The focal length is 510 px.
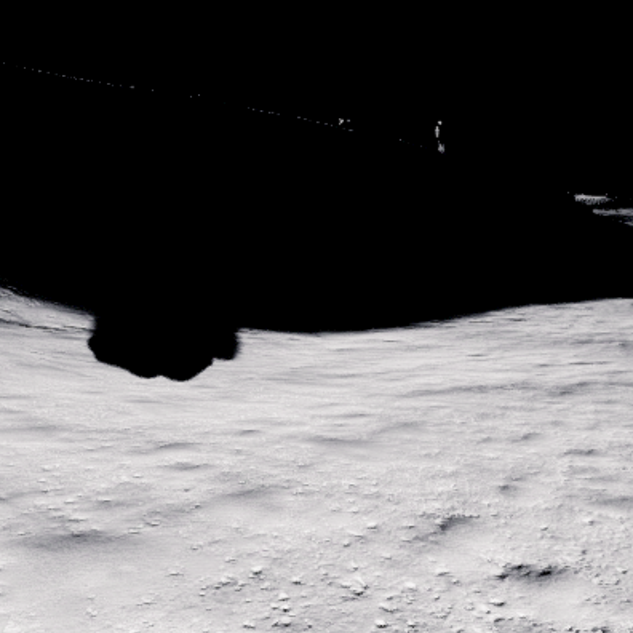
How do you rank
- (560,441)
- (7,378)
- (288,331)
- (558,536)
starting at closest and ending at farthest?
(558,536), (560,441), (7,378), (288,331)

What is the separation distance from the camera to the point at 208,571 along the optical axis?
156 inches

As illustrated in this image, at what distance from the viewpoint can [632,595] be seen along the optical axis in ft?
11.9

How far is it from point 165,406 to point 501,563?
7.37 metres

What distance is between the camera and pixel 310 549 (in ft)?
14.3

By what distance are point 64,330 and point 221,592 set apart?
51.9 ft

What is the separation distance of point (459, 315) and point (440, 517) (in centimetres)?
2229

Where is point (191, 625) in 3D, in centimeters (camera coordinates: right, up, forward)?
(-83, -207, 331)

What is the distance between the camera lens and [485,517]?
5.12m

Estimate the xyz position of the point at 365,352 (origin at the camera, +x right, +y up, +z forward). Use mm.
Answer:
(1818, -1398, 18328)

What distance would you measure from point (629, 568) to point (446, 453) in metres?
3.42

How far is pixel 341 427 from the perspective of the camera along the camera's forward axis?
29.2 ft

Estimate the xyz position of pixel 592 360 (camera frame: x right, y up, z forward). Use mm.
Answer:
(9126, -1511, 16059)

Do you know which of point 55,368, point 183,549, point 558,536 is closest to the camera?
point 183,549

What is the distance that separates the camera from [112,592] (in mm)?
3677

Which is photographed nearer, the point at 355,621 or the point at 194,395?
the point at 355,621

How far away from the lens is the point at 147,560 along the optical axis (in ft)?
13.5

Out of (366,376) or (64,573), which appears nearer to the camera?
(64,573)

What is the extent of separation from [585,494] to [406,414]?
14.4ft

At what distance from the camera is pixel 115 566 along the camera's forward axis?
4015 millimetres

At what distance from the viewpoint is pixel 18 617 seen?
3.38m

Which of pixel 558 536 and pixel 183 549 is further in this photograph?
pixel 558 536

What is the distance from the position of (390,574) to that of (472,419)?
6051 mm
